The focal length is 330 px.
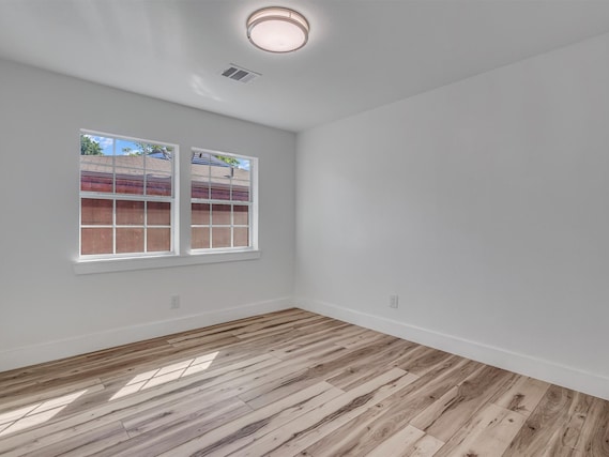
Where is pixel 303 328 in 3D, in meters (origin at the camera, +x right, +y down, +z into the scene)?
(-0.01, 1.14, 3.83)

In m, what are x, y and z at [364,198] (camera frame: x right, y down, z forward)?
(0.69, -0.35, 3.86)

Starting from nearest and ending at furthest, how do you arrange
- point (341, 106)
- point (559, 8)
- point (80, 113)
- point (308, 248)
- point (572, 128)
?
1. point (559, 8)
2. point (572, 128)
3. point (80, 113)
4. point (341, 106)
5. point (308, 248)

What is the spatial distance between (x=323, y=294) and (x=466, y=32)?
316cm

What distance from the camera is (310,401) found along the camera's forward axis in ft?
7.39

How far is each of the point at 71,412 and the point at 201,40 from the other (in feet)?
8.61

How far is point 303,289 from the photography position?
183 inches

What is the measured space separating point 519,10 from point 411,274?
7.51 feet

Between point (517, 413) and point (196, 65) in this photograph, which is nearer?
point (517, 413)

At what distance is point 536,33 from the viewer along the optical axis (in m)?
2.27

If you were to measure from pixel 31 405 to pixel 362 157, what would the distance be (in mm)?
3591

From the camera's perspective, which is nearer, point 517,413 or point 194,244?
point 517,413

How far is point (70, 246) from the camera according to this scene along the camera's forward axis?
298 centimetres

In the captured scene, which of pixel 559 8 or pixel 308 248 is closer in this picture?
pixel 559 8

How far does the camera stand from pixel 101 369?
2721 millimetres

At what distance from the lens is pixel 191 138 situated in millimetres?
3727

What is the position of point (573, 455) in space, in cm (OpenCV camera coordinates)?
(142, 120, 175)

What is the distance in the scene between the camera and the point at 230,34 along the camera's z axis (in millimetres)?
2293

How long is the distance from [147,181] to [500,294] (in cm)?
355

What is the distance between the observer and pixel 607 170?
7.48 ft

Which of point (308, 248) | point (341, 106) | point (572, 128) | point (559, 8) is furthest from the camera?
point (308, 248)

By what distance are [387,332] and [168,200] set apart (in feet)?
9.15

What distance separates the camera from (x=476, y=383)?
2.51 metres
